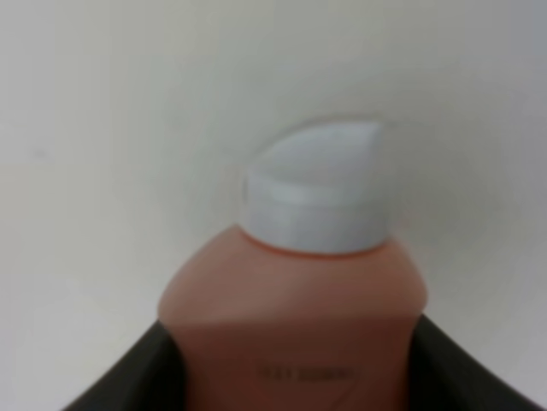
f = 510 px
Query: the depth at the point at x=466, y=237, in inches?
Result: Maybe 6.3 in.
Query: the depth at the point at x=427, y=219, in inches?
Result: Maybe 6.2 in.
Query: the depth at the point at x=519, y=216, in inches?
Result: Maybe 6.1 in.
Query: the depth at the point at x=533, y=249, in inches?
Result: Maybe 6.3 in.
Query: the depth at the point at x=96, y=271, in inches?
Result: Maybe 6.7 in.
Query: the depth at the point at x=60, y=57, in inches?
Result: Maybe 6.0 in.
